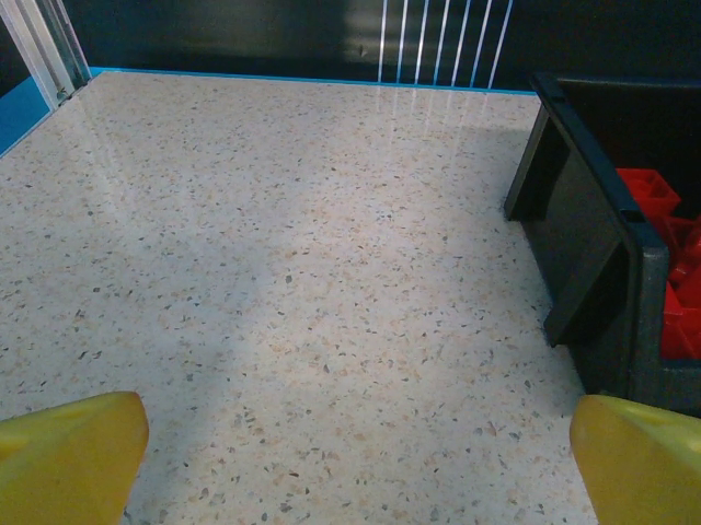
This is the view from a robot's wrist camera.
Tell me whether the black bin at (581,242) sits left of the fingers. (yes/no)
No.
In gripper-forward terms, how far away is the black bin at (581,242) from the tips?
4.3 in.
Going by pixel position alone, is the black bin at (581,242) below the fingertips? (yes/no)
No.
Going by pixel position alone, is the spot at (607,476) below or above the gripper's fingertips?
Below.
